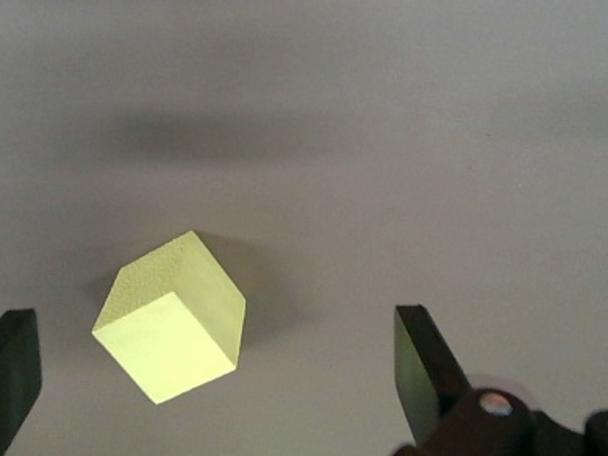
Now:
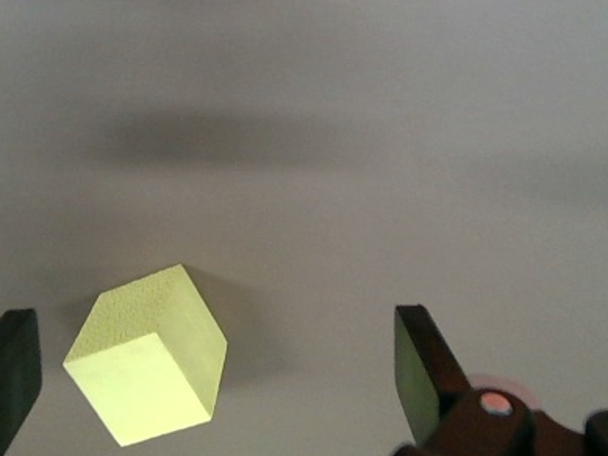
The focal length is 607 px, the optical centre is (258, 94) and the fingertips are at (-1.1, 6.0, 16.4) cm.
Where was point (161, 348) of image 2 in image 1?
[181, 307]
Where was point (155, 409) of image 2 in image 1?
[183, 365]
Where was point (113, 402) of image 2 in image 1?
[142, 362]
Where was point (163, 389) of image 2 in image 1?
[187, 345]
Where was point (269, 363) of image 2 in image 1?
[288, 313]
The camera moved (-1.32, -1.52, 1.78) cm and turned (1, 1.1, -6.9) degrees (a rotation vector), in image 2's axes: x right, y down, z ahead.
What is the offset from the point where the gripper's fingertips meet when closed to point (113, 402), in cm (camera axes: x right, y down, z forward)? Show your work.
Same point in image 1: (142, 362)
Lens distortion: small
Without the rotation = (142, 362) rotated by (-1, -1.1, 6.9) degrees = (97, 359)
Parallax in y = 359 - 402 = -43 px
Pixels from centre = 359 - 94 = 265 px
Depth = (focal length * move down - pixels from centre * move ahead) / parallax = (607 * (-1.52) - 265 * 1.78) / (-43) = (-922.64 - 471.7) / (-43) = -1394.34 / (-43) = 32.4 cm
Right of the camera ~ -7.9 cm
Down from the camera ~ 16.6 cm
Offset = (right, down, depth) - fingertips = (-7.9, 16.6, 32.4) - (-1.1, 6.0, 16.4) = (-6.8, 10.6, 16.0) cm
Would closing now pinch that exact spot? no
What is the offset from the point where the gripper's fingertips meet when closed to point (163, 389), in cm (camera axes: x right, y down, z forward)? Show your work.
Same point in image 1: (187, 345)
Lens distortion: small
Without the rotation = (187, 345) rotated by (-1, -1.1, 6.9) degrees = (144, 347)
Parallax in y = 347 - 389 = -42 px
Pixels from centre = 347 - 94 = 253 px
Depth = (focal length * move down - pixels from centre * move ahead) / parallax = (607 * (-1.52) - 253 * 1.78) / (-42) = (-922.64 - 450.34) / (-42) = -1372.98 / (-42) = 32.7 cm
Right of the camera ~ -5.1 cm
Down from the camera ~ 16.0 cm
Offset = (right, down, depth) - fingertips = (-5.1, 16.0, 32.7) - (-1.1, 6.0, 16.4) = (-4.0, 10.0, 16.3) cm
Would closing now pinch that exact spot? no
